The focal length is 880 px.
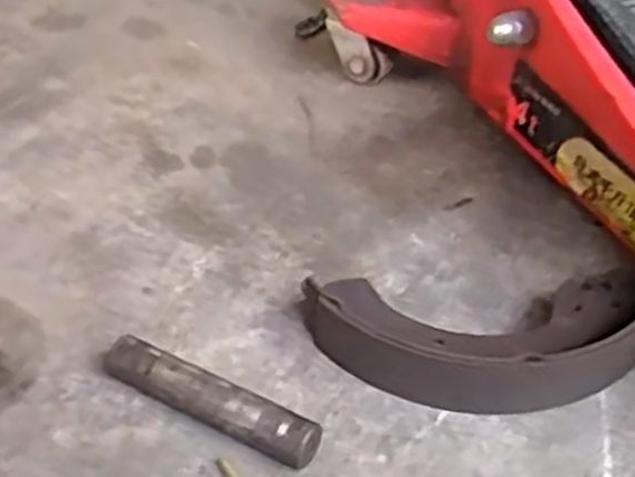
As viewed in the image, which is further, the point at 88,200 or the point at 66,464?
the point at 88,200

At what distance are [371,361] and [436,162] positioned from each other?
218 millimetres

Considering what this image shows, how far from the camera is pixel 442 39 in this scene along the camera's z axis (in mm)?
688

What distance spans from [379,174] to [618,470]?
274 millimetres

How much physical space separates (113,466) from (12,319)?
13.2 cm

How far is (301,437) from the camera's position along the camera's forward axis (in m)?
0.441

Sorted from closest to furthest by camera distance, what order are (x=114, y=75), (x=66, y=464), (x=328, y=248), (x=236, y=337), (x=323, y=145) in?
(x=66, y=464) → (x=236, y=337) → (x=328, y=248) → (x=323, y=145) → (x=114, y=75)

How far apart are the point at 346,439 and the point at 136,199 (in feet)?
0.819

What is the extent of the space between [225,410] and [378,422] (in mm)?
83

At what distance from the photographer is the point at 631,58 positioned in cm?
54.0

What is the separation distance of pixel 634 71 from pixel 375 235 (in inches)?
7.46

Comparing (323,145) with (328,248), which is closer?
(328,248)

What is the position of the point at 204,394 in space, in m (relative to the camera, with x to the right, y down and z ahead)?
(-0.060, 0.082, 0.461)

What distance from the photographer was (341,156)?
2.170ft

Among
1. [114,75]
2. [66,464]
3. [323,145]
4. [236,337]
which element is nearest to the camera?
[66,464]

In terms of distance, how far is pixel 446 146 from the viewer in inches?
26.49

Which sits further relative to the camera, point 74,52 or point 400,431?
point 74,52

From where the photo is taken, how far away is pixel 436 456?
45.8cm

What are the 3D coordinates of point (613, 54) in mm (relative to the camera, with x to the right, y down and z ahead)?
(181, -113, 545)

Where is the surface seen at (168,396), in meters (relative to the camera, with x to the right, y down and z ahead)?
(-0.080, 0.085, 0.469)

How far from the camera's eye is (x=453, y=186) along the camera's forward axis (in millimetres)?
634

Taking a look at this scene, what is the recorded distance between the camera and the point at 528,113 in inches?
24.74

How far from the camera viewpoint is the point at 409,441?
1.521ft
